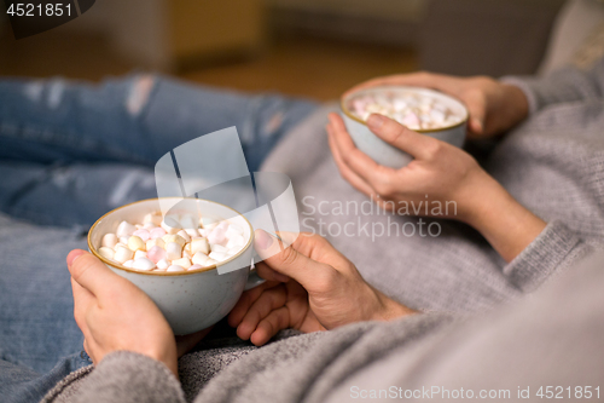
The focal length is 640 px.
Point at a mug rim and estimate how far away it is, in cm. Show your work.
Location: (166, 272)
Endpoints: (88, 243), (251, 241)
Size in the image = √((251 − 88)² + (243 − 241)²) = 163 px
Physical size ≈ 11.3 cm
Depth = focal length × physical size ÷ size in the image = 640 × 11.3 ÷ 163 = 44.4 cm
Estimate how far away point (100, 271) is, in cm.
44.3
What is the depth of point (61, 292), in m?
0.599
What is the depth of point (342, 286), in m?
0.507
